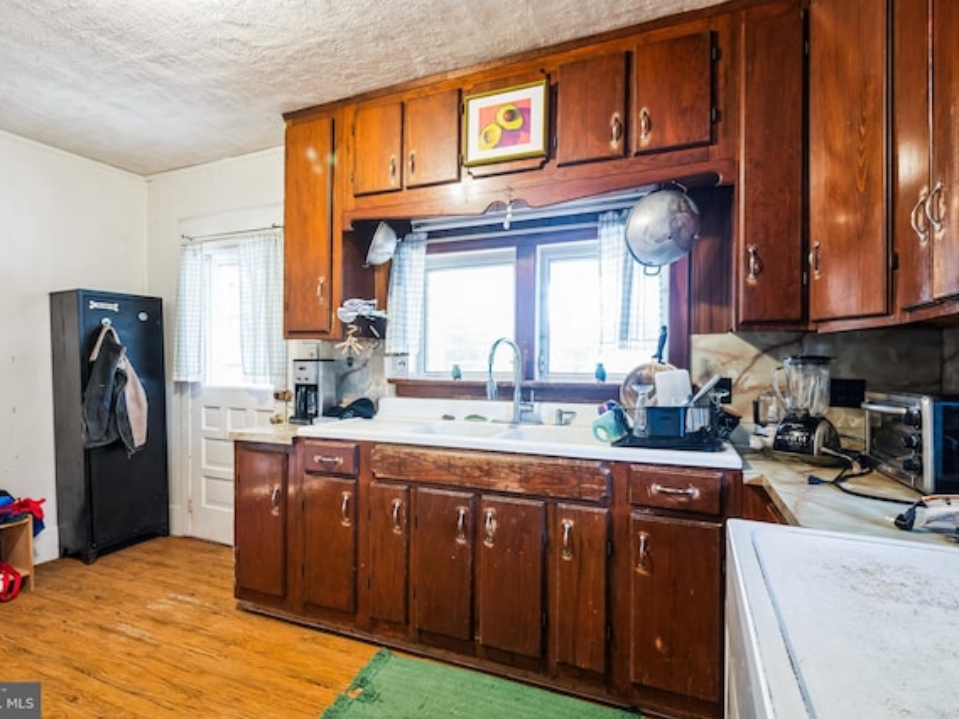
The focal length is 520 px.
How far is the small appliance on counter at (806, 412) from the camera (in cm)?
183.1
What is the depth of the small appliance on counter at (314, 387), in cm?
271.3
